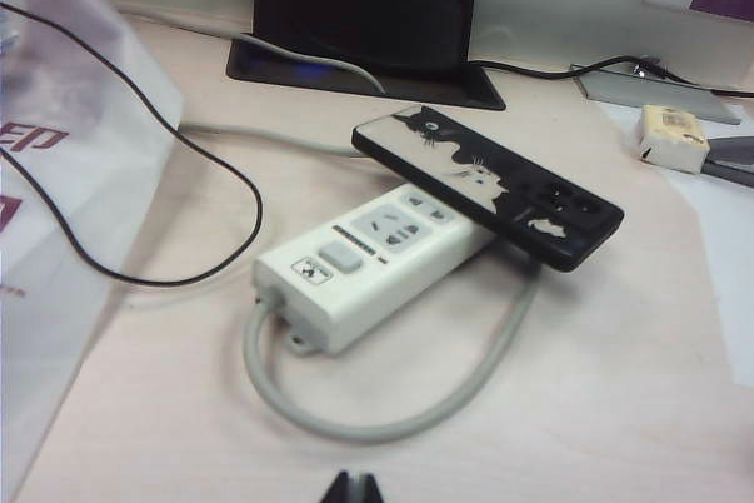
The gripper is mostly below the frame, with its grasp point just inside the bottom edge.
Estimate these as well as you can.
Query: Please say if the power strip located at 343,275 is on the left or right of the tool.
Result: Left.
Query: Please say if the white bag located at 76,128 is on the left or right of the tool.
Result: Left.
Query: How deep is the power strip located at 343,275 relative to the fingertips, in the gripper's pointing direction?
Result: 0.171 m.
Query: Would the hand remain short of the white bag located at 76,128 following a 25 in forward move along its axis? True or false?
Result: False.
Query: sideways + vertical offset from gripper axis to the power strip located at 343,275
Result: 0.025 m to the left, 0.063 m down.
